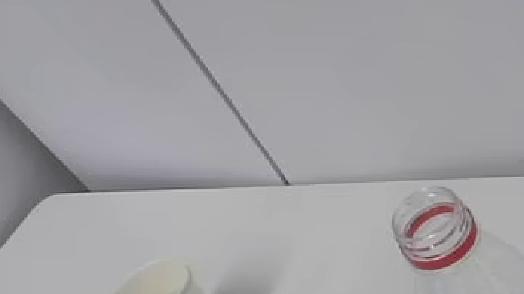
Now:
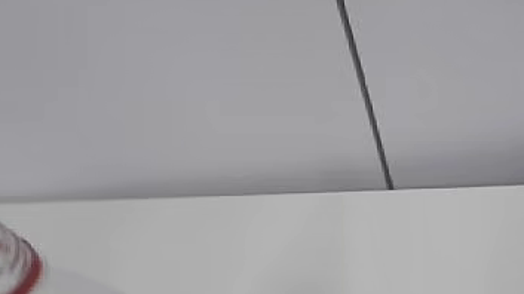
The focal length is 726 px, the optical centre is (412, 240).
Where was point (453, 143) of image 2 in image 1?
out of view
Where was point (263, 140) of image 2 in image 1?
out of view
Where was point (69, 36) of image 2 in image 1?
[426, 43]
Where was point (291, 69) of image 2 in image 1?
out of view
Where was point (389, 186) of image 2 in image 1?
out of view
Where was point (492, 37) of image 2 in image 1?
out of view
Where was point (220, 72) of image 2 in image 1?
out of view
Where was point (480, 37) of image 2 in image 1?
out of view
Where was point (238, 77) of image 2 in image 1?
out of view
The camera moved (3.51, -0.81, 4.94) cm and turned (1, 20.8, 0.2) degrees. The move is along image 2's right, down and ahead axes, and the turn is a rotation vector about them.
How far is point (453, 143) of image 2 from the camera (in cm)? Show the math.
Same point in image 1: out of view, so can't triangulate
Depth by eye ~ 52.0 cm
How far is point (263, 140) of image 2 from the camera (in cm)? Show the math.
Same point in image 1: out of view, so can't triangulate
Depth by eye ~ 53.7 cm
